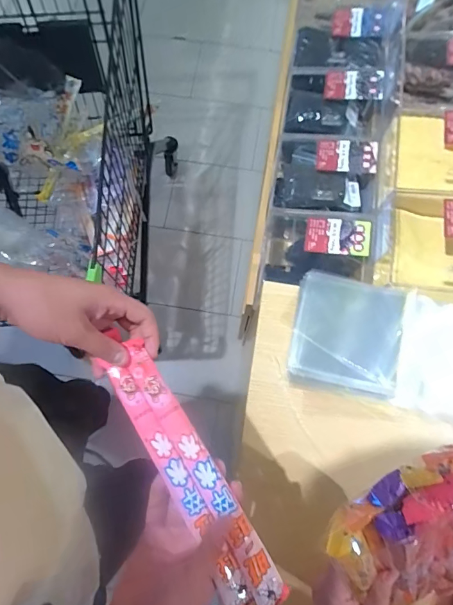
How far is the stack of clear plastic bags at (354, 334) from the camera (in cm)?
61.7
